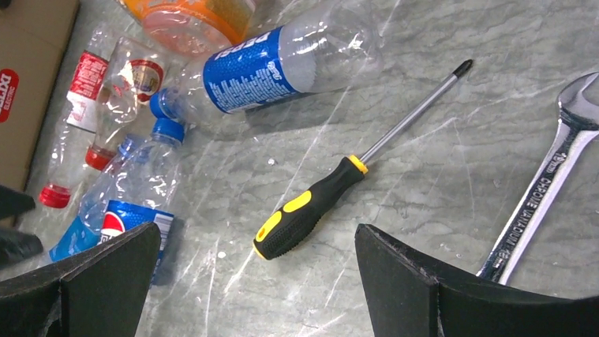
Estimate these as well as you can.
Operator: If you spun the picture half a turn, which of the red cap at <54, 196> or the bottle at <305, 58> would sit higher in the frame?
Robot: The red cap
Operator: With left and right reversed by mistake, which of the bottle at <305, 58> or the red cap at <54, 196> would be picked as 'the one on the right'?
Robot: The red cap
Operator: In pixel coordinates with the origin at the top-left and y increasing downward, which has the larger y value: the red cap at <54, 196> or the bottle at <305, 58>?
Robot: The red cap
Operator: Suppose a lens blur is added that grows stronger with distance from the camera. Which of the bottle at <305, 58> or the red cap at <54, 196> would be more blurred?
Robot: The red cap
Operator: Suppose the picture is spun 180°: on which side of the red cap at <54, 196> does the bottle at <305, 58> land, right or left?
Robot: Left
